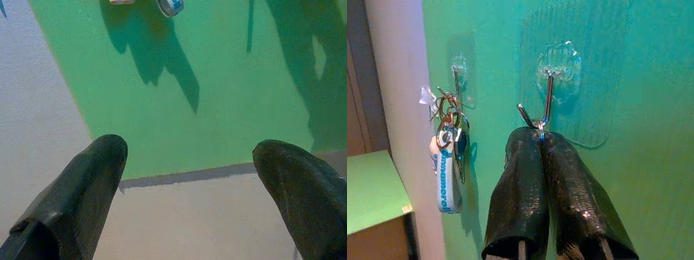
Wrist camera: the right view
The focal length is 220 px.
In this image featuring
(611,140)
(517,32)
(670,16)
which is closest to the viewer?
(670,16)

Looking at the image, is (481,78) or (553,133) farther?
(481,78)

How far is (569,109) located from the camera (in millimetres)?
99

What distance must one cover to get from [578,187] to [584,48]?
5.5 cm

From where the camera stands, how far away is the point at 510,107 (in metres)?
0.133

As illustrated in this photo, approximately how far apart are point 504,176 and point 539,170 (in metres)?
0.012

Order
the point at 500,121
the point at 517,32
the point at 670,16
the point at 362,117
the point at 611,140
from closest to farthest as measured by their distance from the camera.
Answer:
1. the point at 670,16
2. the point at 611,140
3. the point at 517,32
4. the point at 500,121
5. the point at 362,117

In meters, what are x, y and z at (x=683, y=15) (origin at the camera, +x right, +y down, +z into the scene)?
(0.046, -0.032, 0.062)

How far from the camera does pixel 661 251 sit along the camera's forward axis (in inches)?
3.16

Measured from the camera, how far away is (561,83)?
0.326 ft

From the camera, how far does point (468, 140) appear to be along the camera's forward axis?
0.622 ft

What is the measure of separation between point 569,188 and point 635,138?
0.108 feet

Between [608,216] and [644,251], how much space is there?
0.136 feet

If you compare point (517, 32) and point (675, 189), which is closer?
point (675, 189)

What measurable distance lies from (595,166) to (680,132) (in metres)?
0.035

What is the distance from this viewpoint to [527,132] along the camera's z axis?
0.323 ft

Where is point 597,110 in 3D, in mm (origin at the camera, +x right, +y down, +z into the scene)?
(31, -7, 88)

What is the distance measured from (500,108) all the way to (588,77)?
66mm

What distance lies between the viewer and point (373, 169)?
82.3 centimetres

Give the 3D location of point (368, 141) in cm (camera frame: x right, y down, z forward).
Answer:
(-67.5, 6.3, 97.3)

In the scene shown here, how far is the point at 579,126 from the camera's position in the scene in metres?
0.096

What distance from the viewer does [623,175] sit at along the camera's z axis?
0.277 feet

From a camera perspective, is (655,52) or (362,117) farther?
(362,117)
